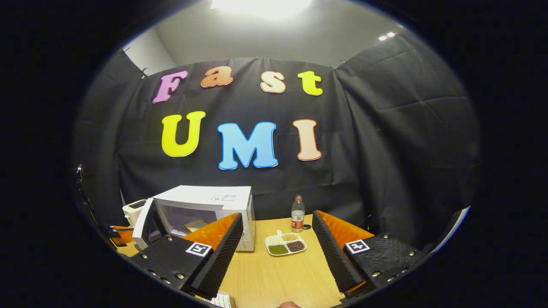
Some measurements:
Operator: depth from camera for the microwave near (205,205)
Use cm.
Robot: 40.8 cm
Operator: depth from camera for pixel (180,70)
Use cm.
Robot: 68.5 cm
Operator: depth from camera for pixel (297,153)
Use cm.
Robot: 85.5 cm
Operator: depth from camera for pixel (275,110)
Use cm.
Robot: 84.3 cm
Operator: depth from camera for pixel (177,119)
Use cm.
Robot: 69.8 cm
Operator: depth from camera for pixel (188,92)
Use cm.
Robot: 71.4 cm
